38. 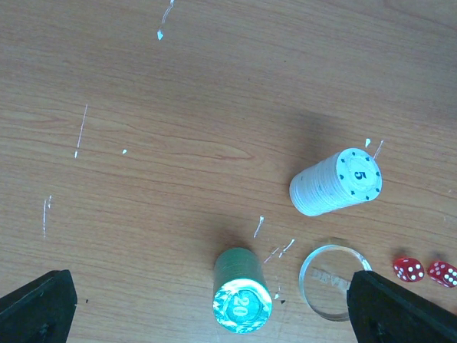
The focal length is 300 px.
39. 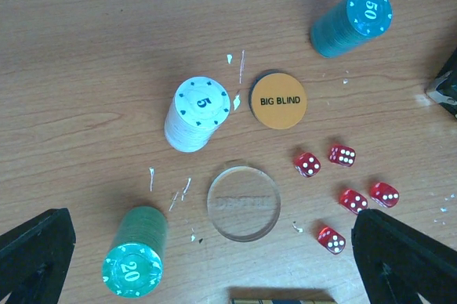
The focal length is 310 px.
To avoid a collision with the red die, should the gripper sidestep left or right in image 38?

left

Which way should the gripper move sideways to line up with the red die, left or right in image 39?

right

